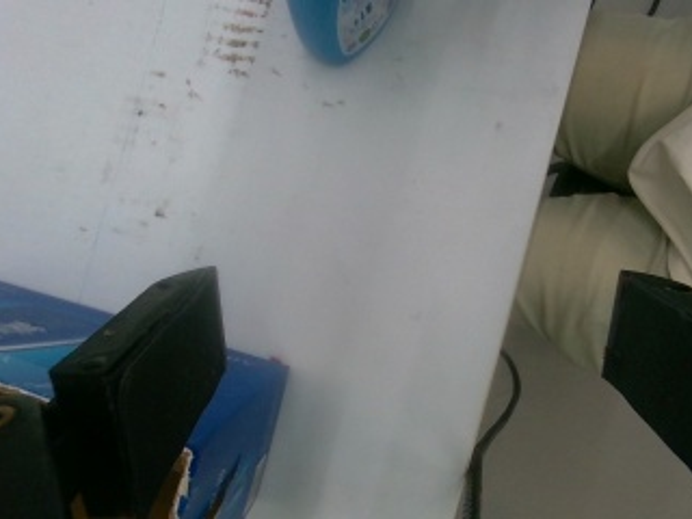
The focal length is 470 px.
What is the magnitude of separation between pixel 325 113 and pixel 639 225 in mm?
291

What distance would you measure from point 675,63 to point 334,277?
35.5cm

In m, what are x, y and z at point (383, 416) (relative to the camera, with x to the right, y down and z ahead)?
(0.026, 0.106, 0.318)

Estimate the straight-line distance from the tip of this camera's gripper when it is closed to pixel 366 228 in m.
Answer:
0.22

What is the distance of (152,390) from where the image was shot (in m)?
0.07

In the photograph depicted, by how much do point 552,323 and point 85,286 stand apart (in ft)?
1.27

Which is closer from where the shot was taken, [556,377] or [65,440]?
[65,440]

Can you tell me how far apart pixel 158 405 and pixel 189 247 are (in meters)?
0.28

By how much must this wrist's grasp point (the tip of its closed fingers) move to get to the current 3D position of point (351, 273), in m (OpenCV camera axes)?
(-0.011, 0.002, 0.213)

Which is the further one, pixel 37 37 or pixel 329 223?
pixel 37 37

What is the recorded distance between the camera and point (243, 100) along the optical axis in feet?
1.12

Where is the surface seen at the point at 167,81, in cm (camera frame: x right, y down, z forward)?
(-13.0, -13.0, 34.8)

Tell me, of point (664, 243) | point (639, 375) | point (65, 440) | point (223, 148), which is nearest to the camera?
point (65, 440)

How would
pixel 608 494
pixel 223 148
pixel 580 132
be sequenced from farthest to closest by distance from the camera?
pixel 608 494, pixel 580 132, pixel 223 148

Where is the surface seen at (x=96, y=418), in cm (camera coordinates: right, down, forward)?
(-3.3, 2.1, 6.4)

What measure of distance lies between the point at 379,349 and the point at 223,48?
0.24m

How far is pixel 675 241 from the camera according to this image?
371 mm

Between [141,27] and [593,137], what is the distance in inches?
16.05

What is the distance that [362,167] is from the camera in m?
0.33

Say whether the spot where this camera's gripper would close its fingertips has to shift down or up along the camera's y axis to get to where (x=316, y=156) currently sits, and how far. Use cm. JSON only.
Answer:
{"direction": "up", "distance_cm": 8.0}

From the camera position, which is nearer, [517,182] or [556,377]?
[517,182]

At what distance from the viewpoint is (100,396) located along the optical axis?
6.3 cm

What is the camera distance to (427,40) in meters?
0.33

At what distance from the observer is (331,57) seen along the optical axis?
1.011 ft

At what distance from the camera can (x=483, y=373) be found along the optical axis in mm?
313

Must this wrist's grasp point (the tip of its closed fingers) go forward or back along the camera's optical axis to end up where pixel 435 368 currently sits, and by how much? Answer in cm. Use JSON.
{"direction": "forward", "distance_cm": 20.3}

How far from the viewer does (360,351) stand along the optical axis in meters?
0.32
